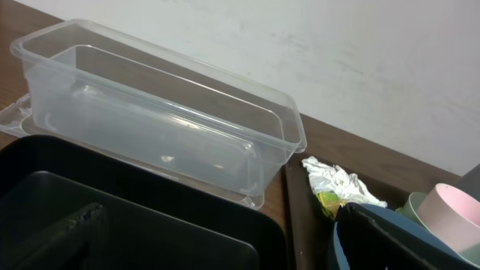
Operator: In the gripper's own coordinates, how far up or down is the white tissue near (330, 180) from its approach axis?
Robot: Go 17.9 cm down.
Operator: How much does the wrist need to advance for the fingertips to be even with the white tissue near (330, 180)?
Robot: Approx. 25.0 cm.
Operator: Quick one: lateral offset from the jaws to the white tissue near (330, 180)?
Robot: Something like 16.5 cm to the right.
